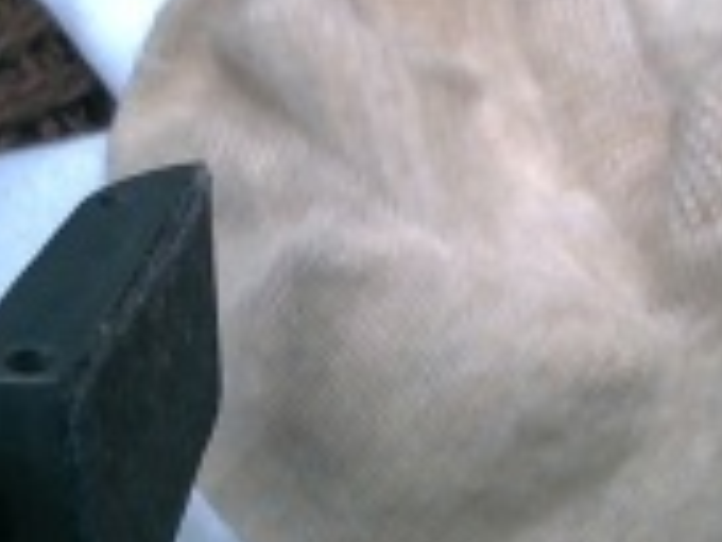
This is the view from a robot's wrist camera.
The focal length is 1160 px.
Q: From the camera's point of view, is the beige sock at (666, 422) more than 7 centimetres away?
A: Yes.
Q: Compute the depth of pixel (714, 92) in camera coordinates. In cm, please. A rough figure will do. Don't use digits.
A: Eleven centimetres.
Q: Going by depth from the camera, is pixel (7, 23) the nearer one relative to pixel (496, 140)?
A: No.
